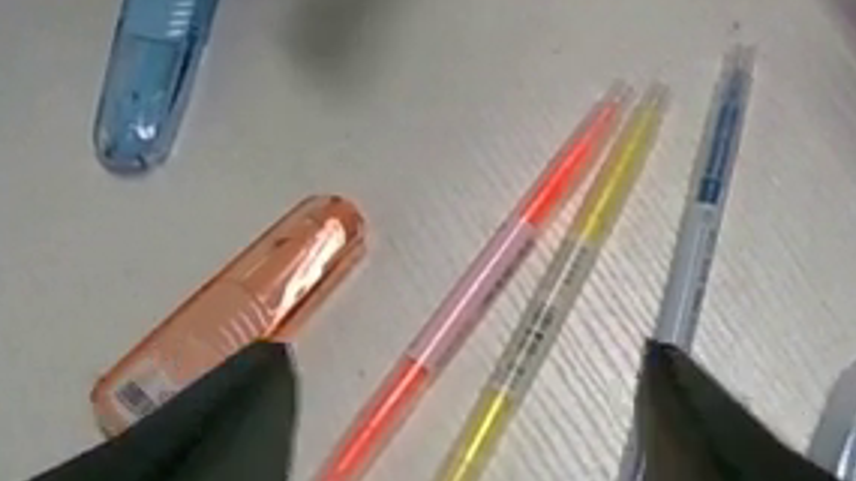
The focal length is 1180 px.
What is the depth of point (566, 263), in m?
0.317
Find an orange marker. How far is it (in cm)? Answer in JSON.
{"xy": [238, 308], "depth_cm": 30.6}
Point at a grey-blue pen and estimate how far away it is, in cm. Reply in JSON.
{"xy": [683, 278], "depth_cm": 31.7}
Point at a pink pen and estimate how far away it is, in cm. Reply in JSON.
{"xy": [470, 287], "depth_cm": 31.5}
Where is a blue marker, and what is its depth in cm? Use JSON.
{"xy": [166, 34], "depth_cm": 33.5}
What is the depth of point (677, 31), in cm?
34.9
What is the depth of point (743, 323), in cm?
31.7
